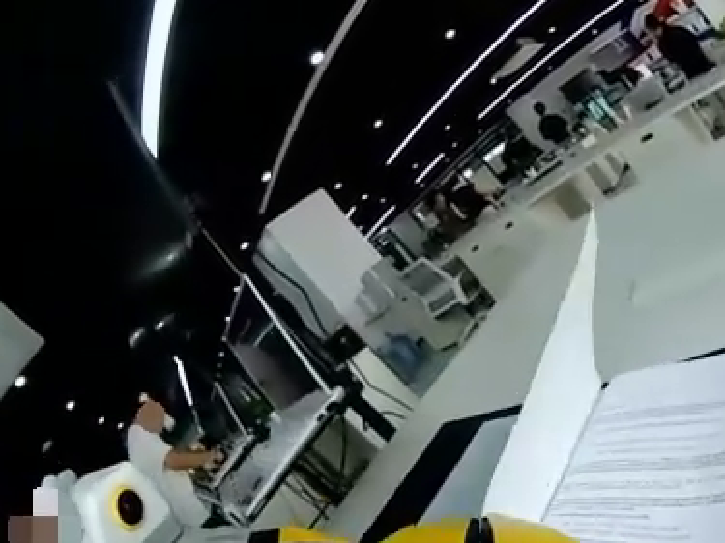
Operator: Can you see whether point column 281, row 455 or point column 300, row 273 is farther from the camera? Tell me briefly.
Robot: Point column 300, row 273, by depth.
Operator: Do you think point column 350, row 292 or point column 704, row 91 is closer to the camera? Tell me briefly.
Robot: Closer: point column 704, row 91
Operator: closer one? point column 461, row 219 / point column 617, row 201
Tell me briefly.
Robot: Point column 617, row 201 is closer.
